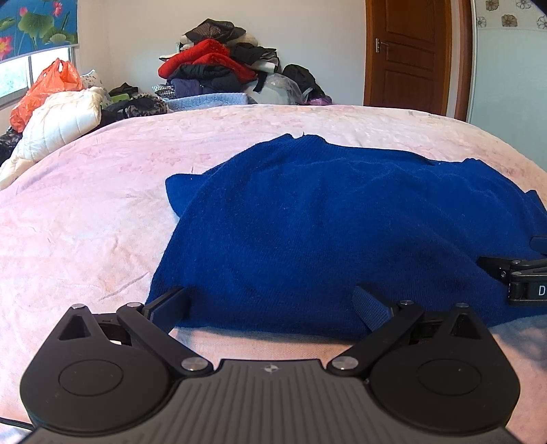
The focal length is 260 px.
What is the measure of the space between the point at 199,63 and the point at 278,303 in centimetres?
179.3

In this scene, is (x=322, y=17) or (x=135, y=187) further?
(x=322, y=17)

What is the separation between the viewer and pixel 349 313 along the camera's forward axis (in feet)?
0.433

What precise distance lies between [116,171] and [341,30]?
2.386 m

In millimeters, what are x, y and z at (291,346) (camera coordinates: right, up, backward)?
(11, -64, -124)

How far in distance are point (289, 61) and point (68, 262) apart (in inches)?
94.83

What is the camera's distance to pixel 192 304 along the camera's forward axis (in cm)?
13.9

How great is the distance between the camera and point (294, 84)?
177.2 centimetres

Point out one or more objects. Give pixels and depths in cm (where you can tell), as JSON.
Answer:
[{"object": "white quilted pillow", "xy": [58, 126]}, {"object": "pink bed cover", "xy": [85, 204], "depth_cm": 24.9}, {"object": "brown door", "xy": [414, 51], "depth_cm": 170.6}, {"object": "orange plastic bag", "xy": [40, 88]}, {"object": "dark blue knitted garment", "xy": [342, 222], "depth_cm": 18.1}]

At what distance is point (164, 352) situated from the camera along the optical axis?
0.206 feet

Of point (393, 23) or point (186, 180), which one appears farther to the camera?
point (393, 23)

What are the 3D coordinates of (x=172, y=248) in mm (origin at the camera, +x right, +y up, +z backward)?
(-68, -15, -166)

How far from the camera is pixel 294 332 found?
0.130 metres

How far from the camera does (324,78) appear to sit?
205.3 cm

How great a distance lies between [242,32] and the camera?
167.0cm

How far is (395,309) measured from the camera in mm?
91

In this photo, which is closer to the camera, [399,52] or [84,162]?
[84,162]

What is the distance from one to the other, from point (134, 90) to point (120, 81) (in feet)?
0.886
